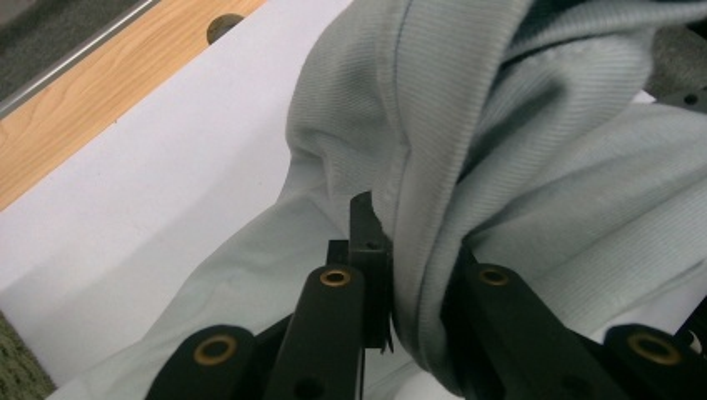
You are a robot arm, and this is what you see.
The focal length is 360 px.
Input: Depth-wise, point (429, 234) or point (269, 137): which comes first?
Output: Point (429, 234)
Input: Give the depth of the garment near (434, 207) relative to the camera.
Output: 2.7 inches
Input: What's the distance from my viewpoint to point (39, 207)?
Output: 12.9 inches
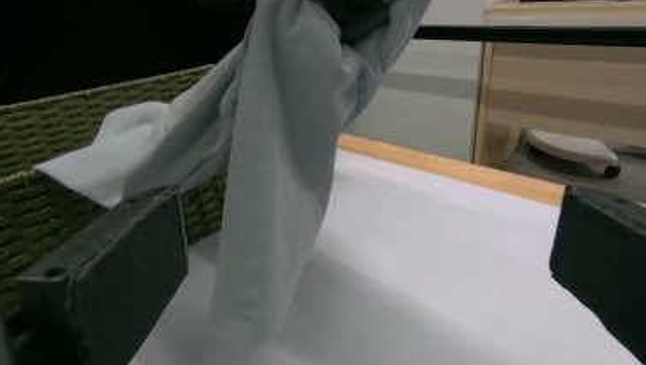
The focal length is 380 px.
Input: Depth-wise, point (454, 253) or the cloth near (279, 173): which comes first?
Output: The cloth near (279, 173)
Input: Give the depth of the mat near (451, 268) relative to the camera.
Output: 12.5 inches
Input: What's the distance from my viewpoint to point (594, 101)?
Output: 46.6 inches
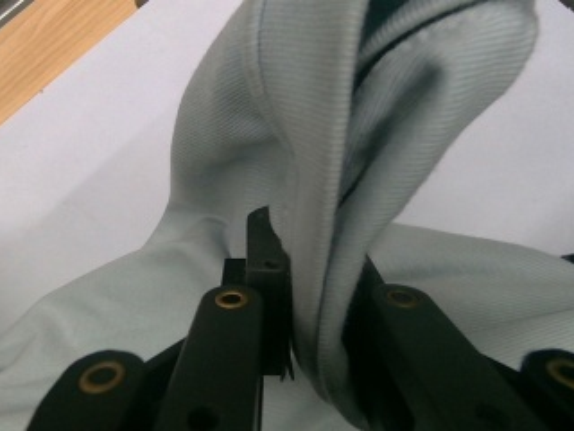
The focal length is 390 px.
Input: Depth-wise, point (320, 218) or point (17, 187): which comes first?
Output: Point (320, 218)
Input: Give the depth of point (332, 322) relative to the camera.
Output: 3.0 inches
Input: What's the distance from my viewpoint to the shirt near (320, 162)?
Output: 2.7 inches
